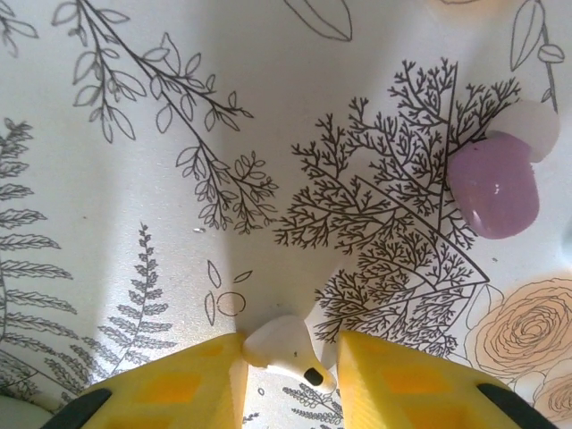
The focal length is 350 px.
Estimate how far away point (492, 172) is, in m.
0.07
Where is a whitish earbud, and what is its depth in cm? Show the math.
Pixel: (279, 348)
Endpoints: (286, 374), (305, 324)
Apparent span = √((305 - 286)² + (374 - 324)²) = 53 px
True span ≈ 1.3 cm
Depth = focal length × true span / apparent span = 350 × 1.3 / 53 = 8.6 cm
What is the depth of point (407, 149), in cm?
7.4
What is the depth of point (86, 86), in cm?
6.1
